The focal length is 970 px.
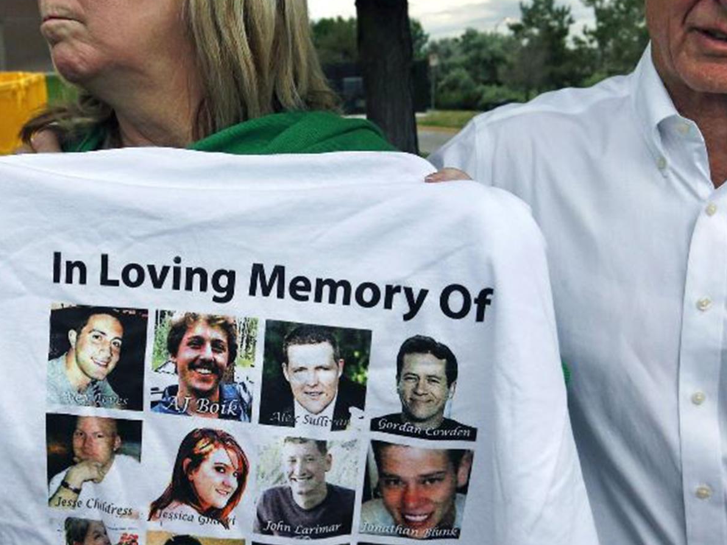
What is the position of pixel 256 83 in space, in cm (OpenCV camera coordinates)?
(-18, -32, 167)

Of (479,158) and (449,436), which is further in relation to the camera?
(479,158)

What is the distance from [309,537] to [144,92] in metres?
0.78

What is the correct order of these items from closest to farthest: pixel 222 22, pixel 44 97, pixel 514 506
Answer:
pixel 514 506
pixel 222 22
pixel 44 97

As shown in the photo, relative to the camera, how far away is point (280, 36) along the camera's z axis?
1701mm

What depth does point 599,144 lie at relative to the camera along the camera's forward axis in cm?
176

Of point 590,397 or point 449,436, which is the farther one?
point 590,397

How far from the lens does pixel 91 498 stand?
4.89 ft

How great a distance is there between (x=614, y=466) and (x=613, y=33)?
18.7 feet

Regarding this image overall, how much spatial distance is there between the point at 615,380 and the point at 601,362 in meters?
0.04

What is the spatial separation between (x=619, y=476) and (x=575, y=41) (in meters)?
6.02

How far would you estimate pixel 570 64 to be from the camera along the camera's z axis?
7704 millimetres

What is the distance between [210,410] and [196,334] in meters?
0.12

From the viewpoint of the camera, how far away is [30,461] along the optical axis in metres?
1.49

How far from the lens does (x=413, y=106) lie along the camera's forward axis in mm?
6420

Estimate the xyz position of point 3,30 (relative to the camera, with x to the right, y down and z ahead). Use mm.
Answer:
(-19585, -13169, 52627)

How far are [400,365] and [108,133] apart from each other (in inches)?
29.6

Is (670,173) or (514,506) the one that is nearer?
(514,506)

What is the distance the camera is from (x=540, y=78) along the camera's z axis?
8351 millimetres

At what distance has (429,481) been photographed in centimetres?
145

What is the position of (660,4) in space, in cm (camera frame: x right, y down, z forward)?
(51, -46, 169)

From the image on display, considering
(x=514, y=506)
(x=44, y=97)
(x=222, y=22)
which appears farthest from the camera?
(x=44, y=97)

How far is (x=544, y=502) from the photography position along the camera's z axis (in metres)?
1.33
